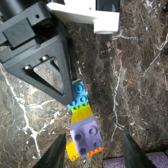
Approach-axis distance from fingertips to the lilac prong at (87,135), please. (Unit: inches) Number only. 0.7
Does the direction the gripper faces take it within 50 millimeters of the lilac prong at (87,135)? Yes
